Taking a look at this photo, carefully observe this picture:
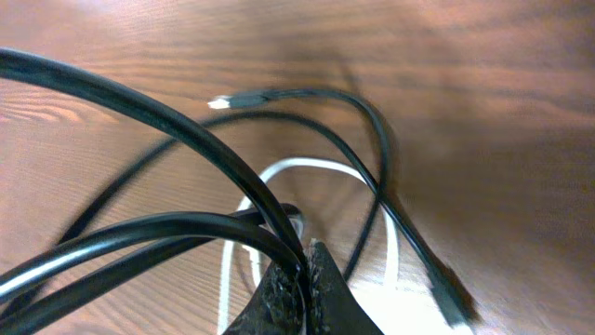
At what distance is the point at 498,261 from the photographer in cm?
13.2

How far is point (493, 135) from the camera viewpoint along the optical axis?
0.141 m

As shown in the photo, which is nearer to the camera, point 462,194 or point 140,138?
point 462,194

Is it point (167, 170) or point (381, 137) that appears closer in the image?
point (381, 137)

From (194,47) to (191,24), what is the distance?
0.028 metres

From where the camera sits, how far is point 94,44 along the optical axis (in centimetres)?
36.3

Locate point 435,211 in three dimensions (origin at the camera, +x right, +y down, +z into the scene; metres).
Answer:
(0.069, 0.022, 0.147)

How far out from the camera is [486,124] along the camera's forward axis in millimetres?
144

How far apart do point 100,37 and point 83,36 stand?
0.046 metres

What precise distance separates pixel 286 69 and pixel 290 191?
0.085m

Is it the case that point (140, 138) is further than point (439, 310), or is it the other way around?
point (140, 138)

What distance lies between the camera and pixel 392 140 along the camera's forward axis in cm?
16.4

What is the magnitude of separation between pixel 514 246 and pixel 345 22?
0.155m

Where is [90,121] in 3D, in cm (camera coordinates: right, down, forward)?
(-22.6, -4.9, 33.1)

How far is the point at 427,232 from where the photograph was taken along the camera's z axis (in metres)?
0.148

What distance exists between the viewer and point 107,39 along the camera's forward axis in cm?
34.9

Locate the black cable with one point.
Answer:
(139,110)

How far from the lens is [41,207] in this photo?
13.84 inches
